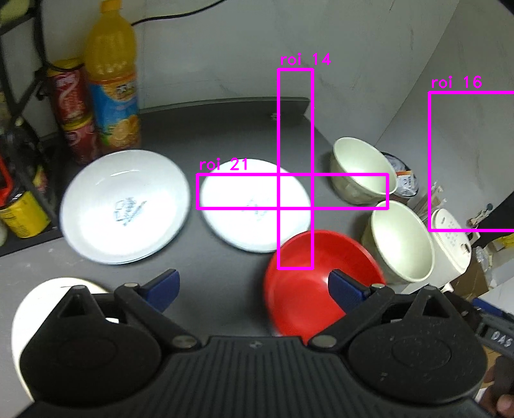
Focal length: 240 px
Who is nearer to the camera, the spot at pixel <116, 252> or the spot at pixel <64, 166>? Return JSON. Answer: {"result": "spot at pixel <116, 252>"}
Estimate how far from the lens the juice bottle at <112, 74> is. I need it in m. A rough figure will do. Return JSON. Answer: {"result_m": 0.24}
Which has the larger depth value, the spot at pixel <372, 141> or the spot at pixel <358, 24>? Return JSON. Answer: {"result": "spot at pixel <372, 141>"}
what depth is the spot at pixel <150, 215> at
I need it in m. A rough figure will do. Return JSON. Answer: {"result_m": 0.33}
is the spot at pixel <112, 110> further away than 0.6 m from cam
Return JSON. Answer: {"result": false}
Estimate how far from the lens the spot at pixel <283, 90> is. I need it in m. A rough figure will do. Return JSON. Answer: {"result_m": 0.51}
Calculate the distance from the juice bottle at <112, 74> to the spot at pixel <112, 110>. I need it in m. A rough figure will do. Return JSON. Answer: {"result_m": 0.06}
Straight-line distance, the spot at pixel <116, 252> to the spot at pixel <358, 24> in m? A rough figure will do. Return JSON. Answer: {"result_m": 0.68}
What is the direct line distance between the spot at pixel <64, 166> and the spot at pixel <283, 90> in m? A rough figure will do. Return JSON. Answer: {"result_m": 0.50}
